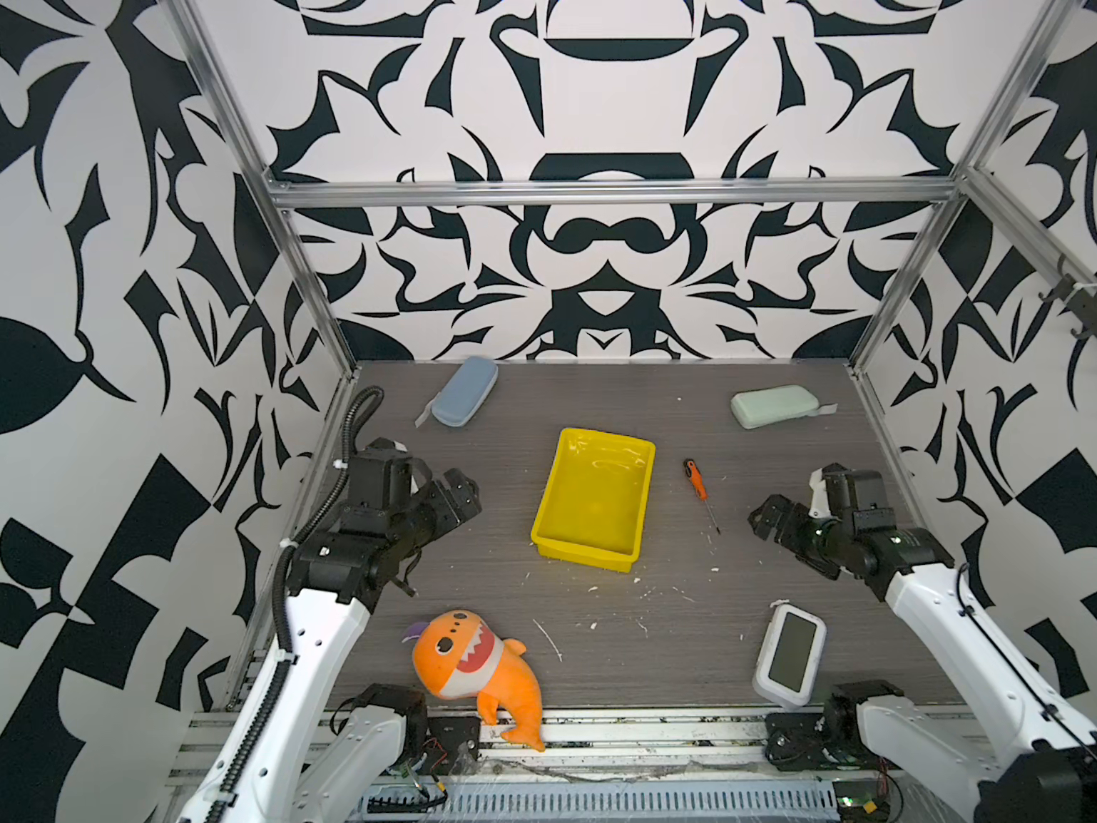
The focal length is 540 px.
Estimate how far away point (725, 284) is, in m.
1.136
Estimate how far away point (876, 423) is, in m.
1.187
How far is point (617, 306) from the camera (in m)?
1.181
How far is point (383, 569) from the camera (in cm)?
52.5
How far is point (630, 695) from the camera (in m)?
0.799
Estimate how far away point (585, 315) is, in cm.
117.8
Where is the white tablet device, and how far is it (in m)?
(792, 642), 0.803 m
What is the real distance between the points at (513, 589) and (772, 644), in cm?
41.0
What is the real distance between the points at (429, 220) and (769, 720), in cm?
100.7
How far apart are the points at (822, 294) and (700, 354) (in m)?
0.288
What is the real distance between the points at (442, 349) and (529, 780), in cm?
87.5
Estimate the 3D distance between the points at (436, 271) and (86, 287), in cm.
57.7
